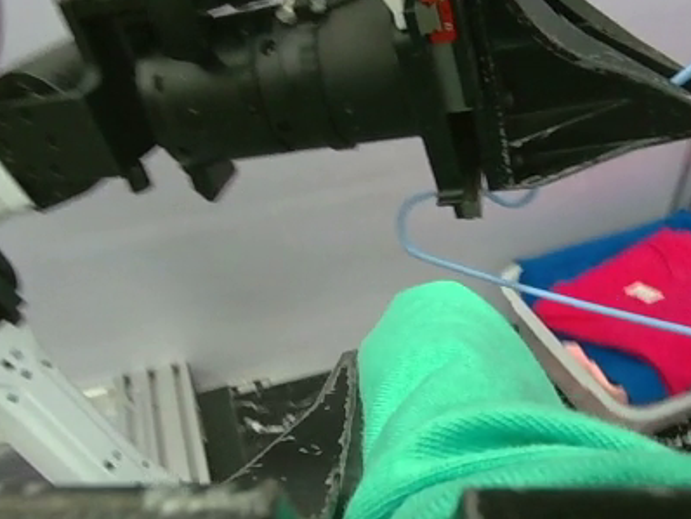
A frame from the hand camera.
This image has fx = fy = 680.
the spot at (171, 377) range from camera (mm) ... 858
which farther the spot at (58, 231) or the spot at (301, 268) ... spot at (301, 268)
the spot at (598, 474) distance from lens (mm) ... 66
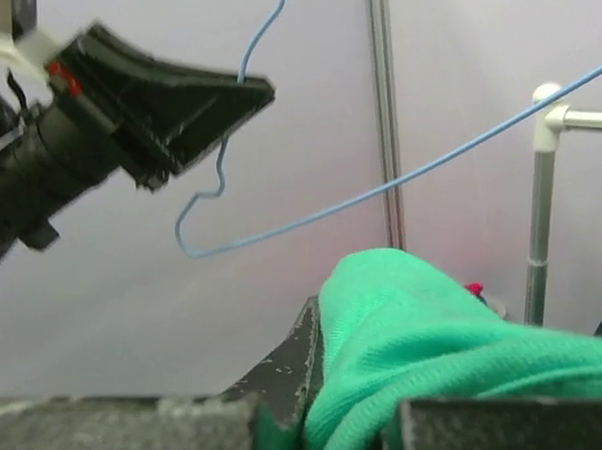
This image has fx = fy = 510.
the spot at (77, 92) range from camera (mm) ... 303
which farther the spot at (18, 341) or the spot at (587, 8) ... spot at (18, 341)
the spot at (197, 199) distance from lens (mm) ... 856
